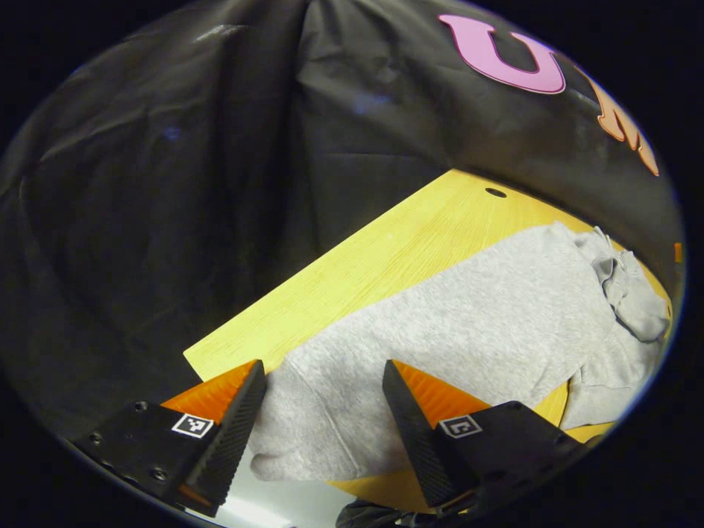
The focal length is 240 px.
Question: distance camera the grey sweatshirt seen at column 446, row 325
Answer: ~0.176m

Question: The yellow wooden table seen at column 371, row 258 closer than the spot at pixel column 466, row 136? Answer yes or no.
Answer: yes

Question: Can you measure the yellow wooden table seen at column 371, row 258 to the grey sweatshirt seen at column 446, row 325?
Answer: ~0.111m

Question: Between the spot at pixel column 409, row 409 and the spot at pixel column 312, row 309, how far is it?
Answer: ~0.120m

